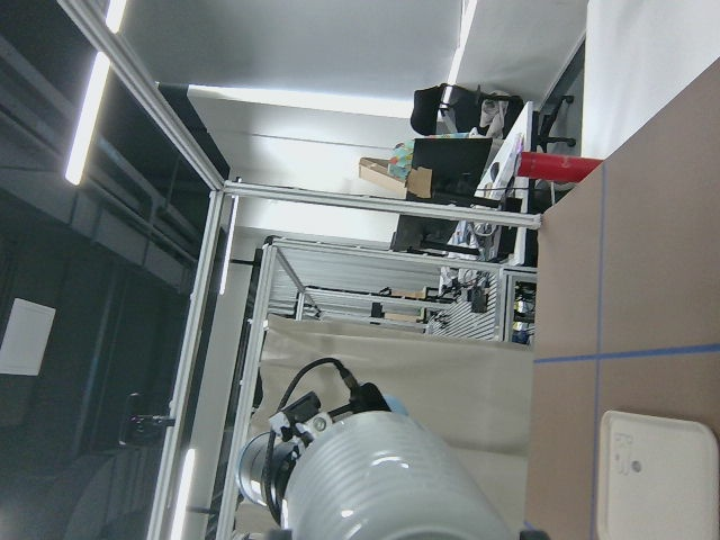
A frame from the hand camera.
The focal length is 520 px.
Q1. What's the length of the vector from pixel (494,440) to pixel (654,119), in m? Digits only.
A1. 1.34

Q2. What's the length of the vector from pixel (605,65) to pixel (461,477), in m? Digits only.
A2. 1.46

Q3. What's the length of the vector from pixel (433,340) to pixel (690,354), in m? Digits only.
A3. 1.28

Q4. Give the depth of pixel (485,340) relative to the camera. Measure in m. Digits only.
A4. 1.97

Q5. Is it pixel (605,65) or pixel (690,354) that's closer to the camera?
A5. pixel (690,354)

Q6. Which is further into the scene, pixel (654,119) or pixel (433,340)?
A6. pixel (433,340)

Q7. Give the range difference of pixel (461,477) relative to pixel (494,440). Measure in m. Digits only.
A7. -1.70

